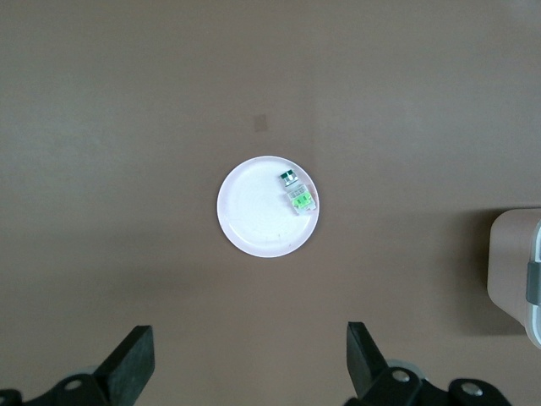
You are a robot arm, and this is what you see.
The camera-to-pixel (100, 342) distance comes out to 0.625 m.
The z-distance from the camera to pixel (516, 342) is 0.657 m.
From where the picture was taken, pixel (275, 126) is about 0.596 m away.
